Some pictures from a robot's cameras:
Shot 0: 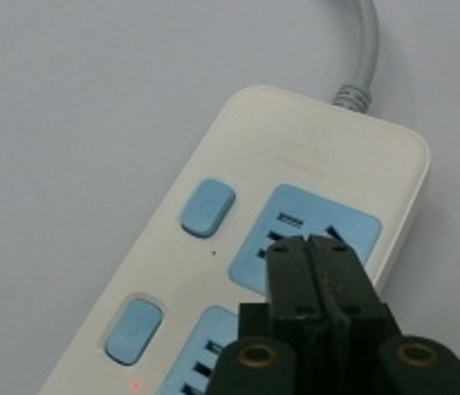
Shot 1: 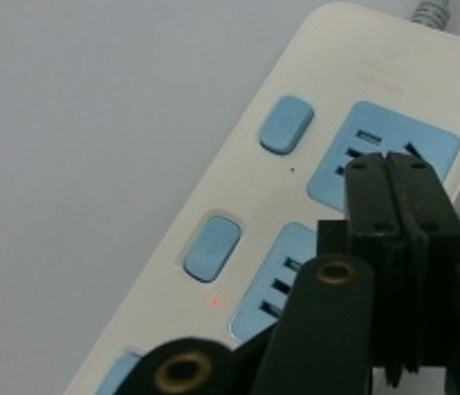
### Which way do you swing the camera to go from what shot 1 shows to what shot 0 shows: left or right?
Right

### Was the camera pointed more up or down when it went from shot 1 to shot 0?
Up

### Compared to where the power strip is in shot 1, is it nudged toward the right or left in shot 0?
Left

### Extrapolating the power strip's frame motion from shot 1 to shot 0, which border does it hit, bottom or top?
Bottom

